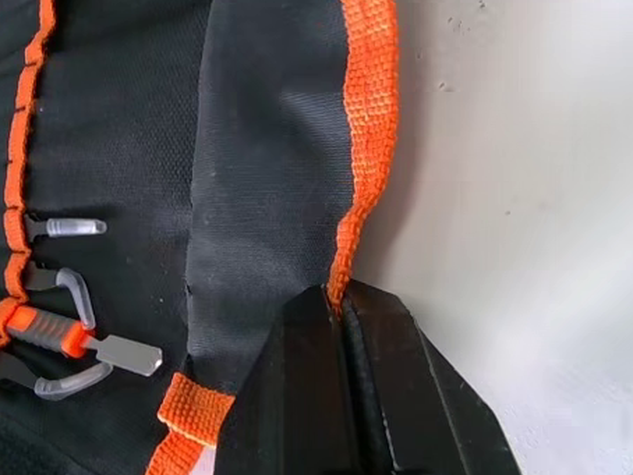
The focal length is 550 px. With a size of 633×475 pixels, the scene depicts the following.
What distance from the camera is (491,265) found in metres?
0.086

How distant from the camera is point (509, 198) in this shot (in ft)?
0.280

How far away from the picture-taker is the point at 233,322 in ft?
0.343

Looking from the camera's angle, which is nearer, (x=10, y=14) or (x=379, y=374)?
(x=379, y=374)

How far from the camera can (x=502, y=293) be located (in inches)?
3.33

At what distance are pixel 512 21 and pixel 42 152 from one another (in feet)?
0.447

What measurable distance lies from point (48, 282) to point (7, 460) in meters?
0.049

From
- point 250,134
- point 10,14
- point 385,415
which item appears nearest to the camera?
point 385,415

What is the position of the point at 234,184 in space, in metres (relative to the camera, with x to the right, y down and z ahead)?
(-0.016, -0.010, 0.105)

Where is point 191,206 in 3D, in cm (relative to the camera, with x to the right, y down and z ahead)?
(-2.8, -0.7, 12.1)

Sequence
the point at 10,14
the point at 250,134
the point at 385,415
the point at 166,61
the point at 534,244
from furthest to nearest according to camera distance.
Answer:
the point at 10,14
the point at 166,61
the point at 250,134
the point at 534,244
the point at 385,415

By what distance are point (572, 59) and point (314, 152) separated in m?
0.042

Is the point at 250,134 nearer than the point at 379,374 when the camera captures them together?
No

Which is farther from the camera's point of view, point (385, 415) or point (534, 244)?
point (534, 244)

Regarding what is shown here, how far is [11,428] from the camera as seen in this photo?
0.140 meters

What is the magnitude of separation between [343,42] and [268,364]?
0.057 metres

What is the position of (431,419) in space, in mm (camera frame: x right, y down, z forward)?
(13, 21, 63)

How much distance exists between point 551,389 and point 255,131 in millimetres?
66

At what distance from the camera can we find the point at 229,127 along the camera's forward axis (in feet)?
0.352

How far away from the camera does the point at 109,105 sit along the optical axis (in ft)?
0.469

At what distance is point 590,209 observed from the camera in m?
0.079

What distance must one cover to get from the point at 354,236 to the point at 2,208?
0.453 feet

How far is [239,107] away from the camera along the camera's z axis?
0.351 ft
